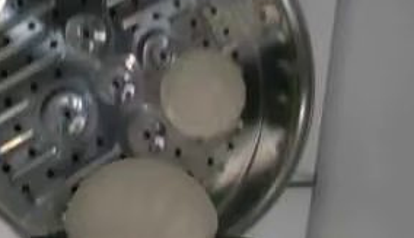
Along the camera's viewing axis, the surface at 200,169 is 17.2 in out.
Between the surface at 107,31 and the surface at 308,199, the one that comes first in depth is the surface at 107,31.
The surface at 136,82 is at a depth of 16.5 in.
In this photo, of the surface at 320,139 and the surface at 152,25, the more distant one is the surface at 320,139.
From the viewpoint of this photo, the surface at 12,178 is 14.4 in away.
